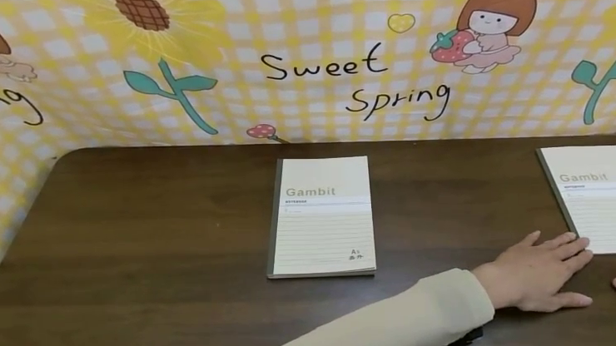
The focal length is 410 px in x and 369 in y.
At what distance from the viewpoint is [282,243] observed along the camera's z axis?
574 mm

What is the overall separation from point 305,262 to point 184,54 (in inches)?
13.25

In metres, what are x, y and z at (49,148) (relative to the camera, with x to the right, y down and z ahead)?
(-0.442, -0.047, 0.747)

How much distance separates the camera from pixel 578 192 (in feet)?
1.942

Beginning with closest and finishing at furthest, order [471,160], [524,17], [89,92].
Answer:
[524,17], [89,92], [471,160]

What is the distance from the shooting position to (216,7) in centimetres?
43.6

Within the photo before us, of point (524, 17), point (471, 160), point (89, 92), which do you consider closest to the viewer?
point (524, 17)

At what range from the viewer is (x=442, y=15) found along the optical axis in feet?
1.509

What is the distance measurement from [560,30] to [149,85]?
22.04 inches

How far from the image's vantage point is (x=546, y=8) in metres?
0.450

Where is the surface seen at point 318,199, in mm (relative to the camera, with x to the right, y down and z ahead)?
(18, 44, 611)

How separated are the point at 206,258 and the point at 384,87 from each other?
1.217 ft

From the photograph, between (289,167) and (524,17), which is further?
(289,167)

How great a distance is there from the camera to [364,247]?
1.822 ft

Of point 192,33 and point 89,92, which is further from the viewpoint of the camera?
point 89,92

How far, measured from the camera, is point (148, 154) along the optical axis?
0.743 meters

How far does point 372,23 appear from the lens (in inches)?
18.22

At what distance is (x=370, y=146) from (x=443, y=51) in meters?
0.238

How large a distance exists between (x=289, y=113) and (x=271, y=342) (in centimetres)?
35.2

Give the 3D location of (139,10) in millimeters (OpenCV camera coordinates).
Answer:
(-187, -201, 468)

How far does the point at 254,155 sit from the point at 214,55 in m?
0.246

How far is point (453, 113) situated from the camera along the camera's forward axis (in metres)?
0.629

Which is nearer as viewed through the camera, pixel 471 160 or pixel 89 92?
pixel 89 92
